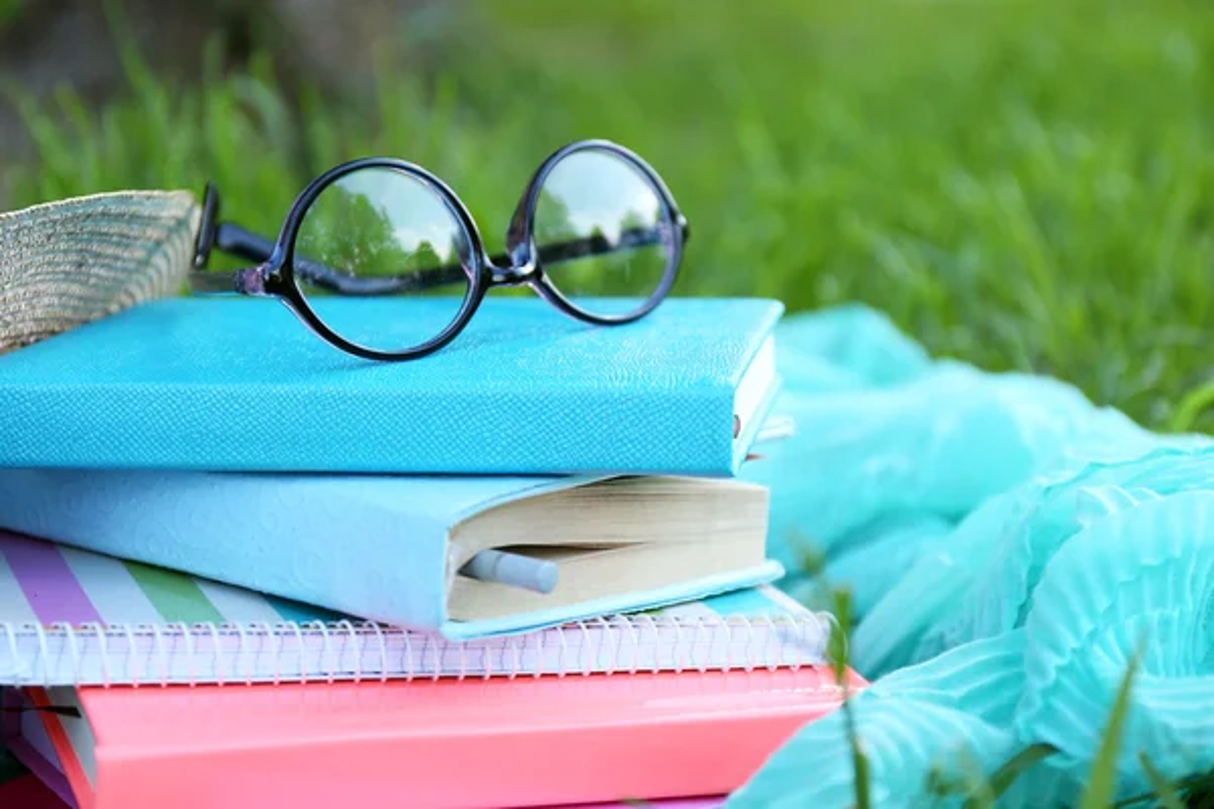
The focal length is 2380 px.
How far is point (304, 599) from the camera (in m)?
0.607
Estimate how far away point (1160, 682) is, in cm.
58.9
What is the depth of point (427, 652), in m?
0.597
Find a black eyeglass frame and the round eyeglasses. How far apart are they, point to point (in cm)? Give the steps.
Black eyeglass frame: at (478, 270), depth ≈ 67.3 cm
Round eyeglasses: at (442, 249), depth ≈ 69.2 cm
Difference in the image plane ≈ 1.4 cm
Depth difference = 69.2 - 67.3 = 1.9 cm
Straight-line distance = √(difference in the image plane² + depth difference²) = √(1.4² + 1.9²) = 2.4 cm
